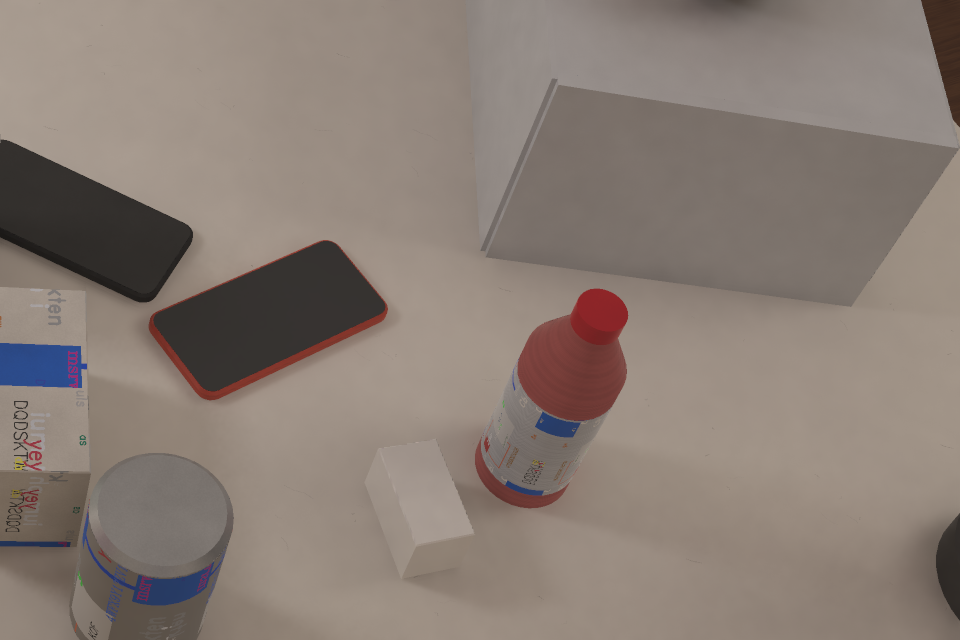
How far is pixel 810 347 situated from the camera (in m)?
1.314

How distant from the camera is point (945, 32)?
3040mm

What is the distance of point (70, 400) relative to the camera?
1.038 m

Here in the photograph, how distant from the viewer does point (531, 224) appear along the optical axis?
1.261 metres

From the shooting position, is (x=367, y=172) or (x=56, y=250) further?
(x=367, y=172)

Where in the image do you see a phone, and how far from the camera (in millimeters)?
(267, 319), 1196 millimeters

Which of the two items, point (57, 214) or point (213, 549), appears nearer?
point (213, 549)

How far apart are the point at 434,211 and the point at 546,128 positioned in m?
0.140

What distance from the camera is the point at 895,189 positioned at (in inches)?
49.19

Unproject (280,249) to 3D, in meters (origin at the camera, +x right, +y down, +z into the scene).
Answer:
(-0.130, -0.046, 1.243)

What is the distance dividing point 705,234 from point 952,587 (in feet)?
0.916

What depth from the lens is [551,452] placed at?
1123mm

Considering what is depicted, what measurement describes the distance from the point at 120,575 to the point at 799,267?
555 millimetres

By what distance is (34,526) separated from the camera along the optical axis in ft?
3.442

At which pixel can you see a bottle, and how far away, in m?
(554, 403), 1.088 m

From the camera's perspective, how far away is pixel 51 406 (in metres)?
1.032

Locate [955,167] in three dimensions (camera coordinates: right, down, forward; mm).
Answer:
(365, -117, 1468)

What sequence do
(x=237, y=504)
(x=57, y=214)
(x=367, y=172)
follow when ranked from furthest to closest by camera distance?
1. (x=367, y=172)
2. (x=57, y=214)
3. (x=237, y=504)

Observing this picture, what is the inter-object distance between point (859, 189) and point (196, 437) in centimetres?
45.8
